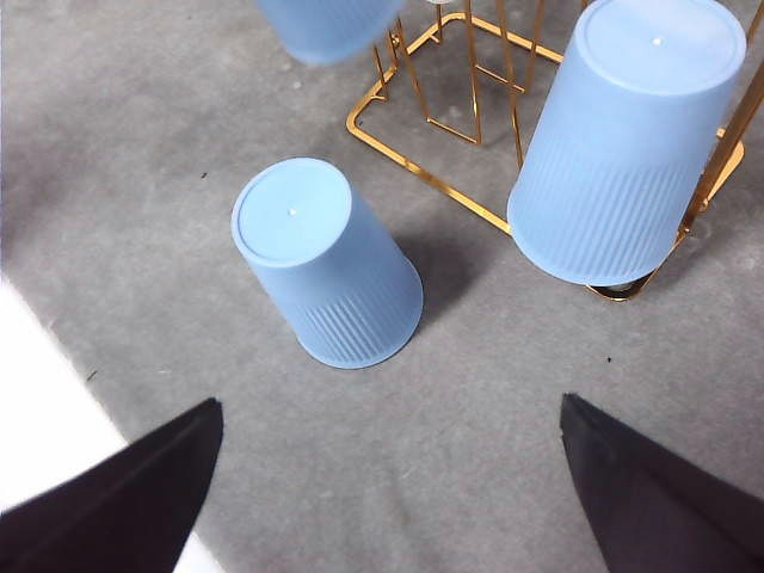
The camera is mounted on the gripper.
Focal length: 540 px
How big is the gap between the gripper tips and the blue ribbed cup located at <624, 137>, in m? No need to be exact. Around 0.13 metres to the blue ribbed cup located at <624, 137>.
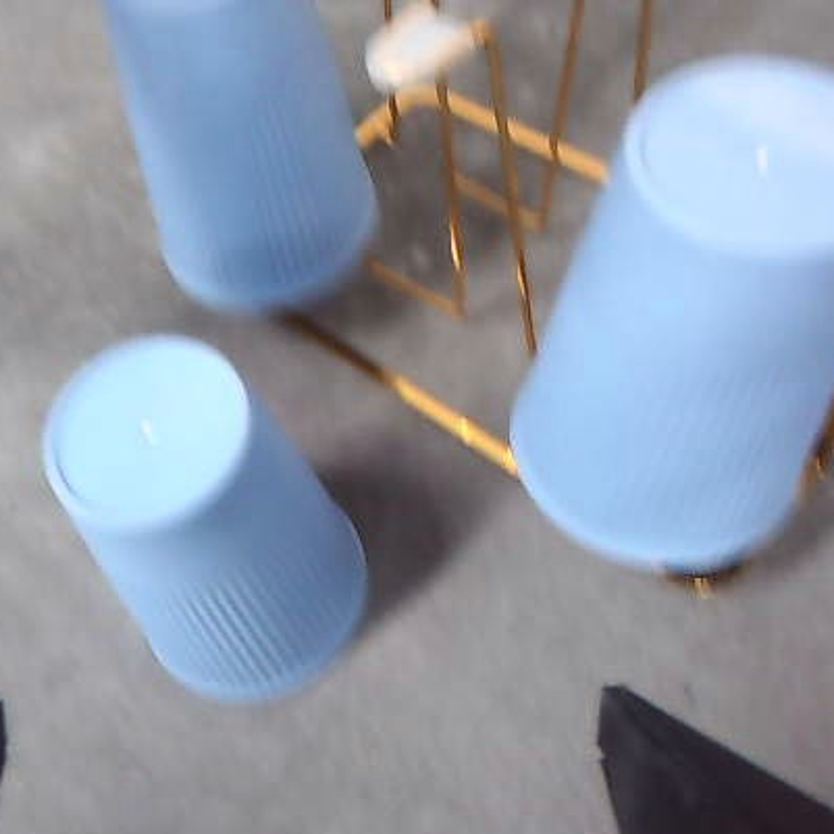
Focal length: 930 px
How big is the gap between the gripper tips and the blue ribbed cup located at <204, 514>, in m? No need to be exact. Around 0.12 metres to the blue ribbed cup located at <204, 514>.
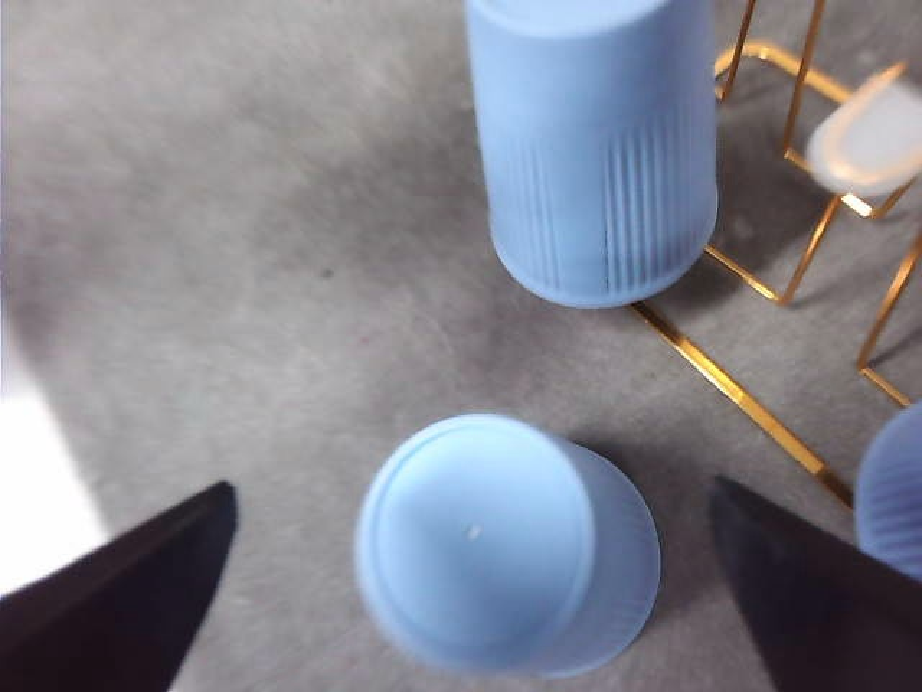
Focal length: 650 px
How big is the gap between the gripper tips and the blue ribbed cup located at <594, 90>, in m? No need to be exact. Around 0.10 metres to the blue ribbed cup located at <594, 90>.
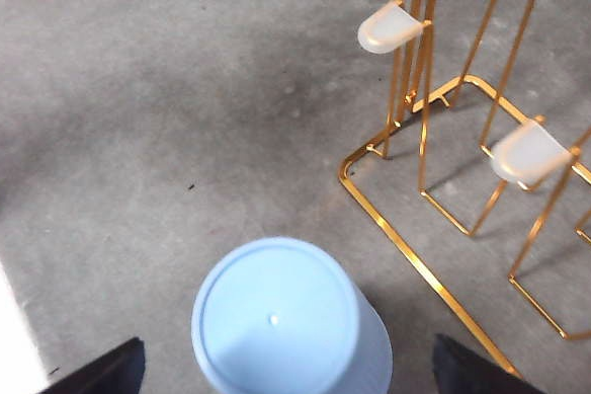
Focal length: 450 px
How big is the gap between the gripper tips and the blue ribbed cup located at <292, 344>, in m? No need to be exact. Around 0.04 metres to the blue ribbed cup located at <292, 344>.
